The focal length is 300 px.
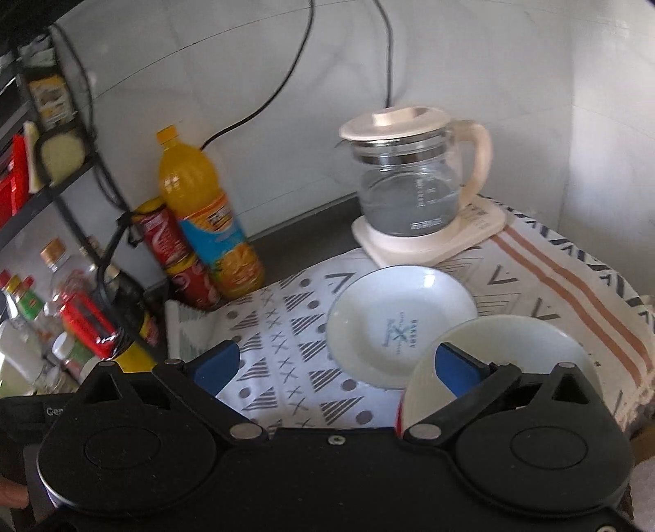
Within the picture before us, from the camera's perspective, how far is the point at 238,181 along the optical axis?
0.475m

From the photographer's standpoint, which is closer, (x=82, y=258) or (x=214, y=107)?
(x=82, y=258)

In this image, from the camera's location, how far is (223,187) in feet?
1.542

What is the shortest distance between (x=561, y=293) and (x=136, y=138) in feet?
2.145

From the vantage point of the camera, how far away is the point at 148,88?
32.6 centimetres

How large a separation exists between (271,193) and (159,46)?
32.2cm

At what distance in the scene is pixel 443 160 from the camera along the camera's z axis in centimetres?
35.6

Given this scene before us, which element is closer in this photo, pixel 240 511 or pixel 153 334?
pixel 240 511

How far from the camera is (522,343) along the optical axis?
0.727 feet

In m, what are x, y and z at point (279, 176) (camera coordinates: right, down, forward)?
(-0.098, -0.162, 0.497)

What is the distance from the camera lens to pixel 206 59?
1.107 ft

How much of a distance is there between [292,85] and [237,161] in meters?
0.153

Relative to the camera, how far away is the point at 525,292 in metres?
0.352

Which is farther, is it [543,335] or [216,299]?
[216,299]

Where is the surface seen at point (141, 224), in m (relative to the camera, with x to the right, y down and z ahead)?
(-0.294, -0.071, 0.385)

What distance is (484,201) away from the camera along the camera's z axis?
0.484 metres

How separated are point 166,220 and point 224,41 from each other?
28.7 cm

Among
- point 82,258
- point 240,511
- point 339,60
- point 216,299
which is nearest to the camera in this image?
point 240,511

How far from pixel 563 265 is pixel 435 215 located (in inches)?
8.55

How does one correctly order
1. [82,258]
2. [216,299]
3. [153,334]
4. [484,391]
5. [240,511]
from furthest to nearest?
[216,299] > [153,334] > [82,258] > [484,391] > [240,511]

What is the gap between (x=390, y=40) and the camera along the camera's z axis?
16.14 inches

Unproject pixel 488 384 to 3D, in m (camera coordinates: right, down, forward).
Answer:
(0.043, 0.032, 0.074)

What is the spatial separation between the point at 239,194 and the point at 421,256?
31.4 centimetres
